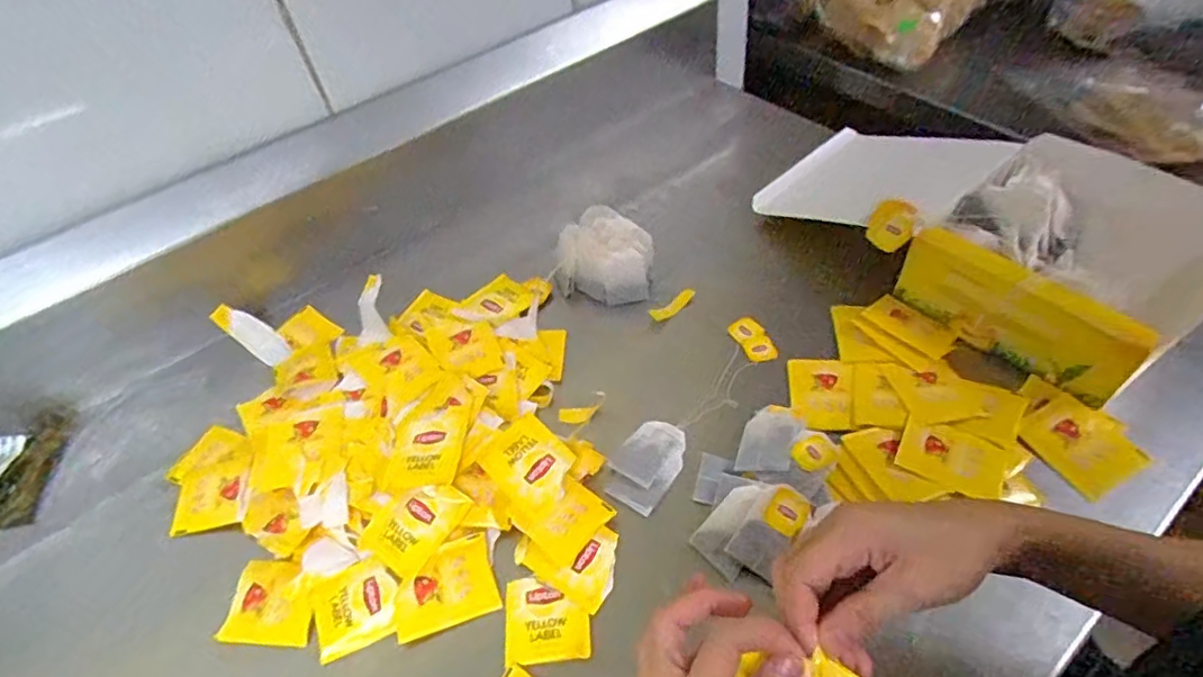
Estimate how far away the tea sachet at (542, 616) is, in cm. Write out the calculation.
Edges: (532, 578), (532, 666)
True size ≈ 6.0 cm
Apparent size = 666 - 578 = 88 px
Focal length ≈ 640 px
Distance from the camera = focal length × true size / apparent size = 640 × 6.0 / 88 = 43.6 cm
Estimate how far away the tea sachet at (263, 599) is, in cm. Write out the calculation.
Edges: (213, 635), (309, 635)
True size ≈ 6.9 cm
Apparent size = 309 - 213 = 96 px
Distance from the camera = focal length × true size / apparent size = 640 × 6.9 / 96 = 46.0 cm
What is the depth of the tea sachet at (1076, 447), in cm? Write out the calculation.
Edges: (1041, 407), (1126, 481)
True size ≈ 8.5 cm
Apparent size = √((1126 - 1041)² + (481 - 407)²) = 113 px
Distance from the camera = focal length × true size / apparent size = 640 × 8.5 / 113 = 48.1 cm
